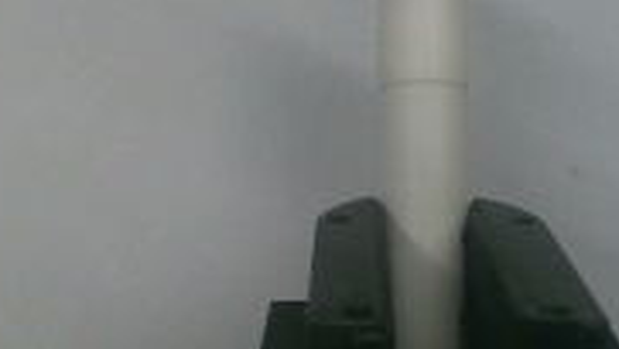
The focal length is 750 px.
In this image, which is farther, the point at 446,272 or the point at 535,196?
the point at 535,196

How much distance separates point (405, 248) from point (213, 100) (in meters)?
0.06

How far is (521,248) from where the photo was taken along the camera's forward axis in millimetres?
82

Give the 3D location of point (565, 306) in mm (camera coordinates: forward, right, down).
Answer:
(70, 25, 13)

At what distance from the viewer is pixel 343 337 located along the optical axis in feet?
0.23

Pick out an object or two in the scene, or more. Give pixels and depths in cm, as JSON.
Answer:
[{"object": "white marker", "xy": [418, 63], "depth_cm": 8.5}]

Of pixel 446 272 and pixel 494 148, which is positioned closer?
pixel 446 272

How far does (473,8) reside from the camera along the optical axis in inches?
5.72

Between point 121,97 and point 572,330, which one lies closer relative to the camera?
point 572,330

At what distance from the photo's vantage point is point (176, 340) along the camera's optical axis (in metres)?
0.13

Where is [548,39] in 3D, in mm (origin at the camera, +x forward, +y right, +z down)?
(144, 47, -26)

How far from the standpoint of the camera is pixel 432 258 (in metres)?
0.09

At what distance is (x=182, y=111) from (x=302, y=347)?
0.243 feet

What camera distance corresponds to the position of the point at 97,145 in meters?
0.14

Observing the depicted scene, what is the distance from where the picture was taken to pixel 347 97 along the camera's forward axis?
0.463 feet

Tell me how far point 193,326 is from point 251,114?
40 mm

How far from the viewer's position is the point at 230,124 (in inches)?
5.48
